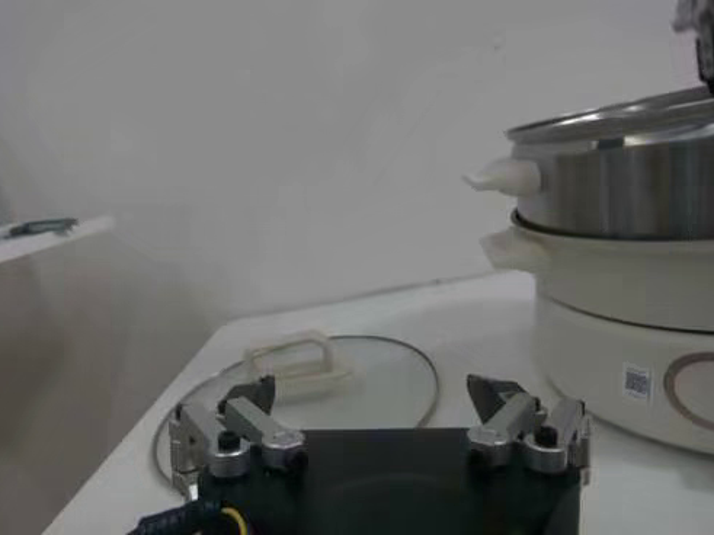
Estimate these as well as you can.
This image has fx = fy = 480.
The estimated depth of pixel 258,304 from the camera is seventy-nine centimetres.
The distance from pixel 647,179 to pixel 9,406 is one hundred five centimetres.
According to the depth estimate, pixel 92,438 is eighty-eight centimetres from the camera.
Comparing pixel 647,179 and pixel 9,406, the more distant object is pixel 9,406.
